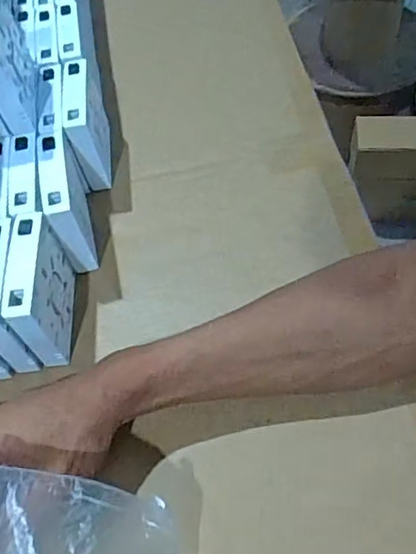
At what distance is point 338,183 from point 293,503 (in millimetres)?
273

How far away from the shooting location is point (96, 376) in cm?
36.3

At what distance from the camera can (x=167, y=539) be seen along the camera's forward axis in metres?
0.310

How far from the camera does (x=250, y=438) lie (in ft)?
1.307

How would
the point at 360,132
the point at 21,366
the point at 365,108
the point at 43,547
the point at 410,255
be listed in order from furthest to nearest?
the point at 365,108, the point at 360,132, the point at 21,366, the point at 410,255, the point at 43,547

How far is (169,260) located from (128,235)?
1.88 inches

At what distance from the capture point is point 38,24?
524 millimetres

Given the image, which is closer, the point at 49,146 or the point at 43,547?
the point at 43,547

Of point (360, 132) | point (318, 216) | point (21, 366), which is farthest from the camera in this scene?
point (360, 132)

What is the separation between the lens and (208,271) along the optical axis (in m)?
0.469

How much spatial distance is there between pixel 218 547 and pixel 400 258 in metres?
0.215

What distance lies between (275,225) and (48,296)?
0.654 ft

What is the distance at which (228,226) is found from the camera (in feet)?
1.589

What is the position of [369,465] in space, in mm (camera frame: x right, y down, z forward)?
(107, 125, 382)

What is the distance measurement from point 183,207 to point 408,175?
825mm

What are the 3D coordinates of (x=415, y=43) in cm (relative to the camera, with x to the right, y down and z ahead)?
(46.6, -52.3, 121.4)

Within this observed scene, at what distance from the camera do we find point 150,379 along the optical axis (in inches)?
14.18

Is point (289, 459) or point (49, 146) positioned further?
point (49, 146)

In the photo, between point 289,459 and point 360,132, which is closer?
point 289,459

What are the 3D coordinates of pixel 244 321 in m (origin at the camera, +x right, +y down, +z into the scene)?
(0.025, 0.029, 0.374)

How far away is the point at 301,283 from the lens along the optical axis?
0.386 metres

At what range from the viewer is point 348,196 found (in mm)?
493

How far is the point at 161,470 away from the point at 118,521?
8.7 cm
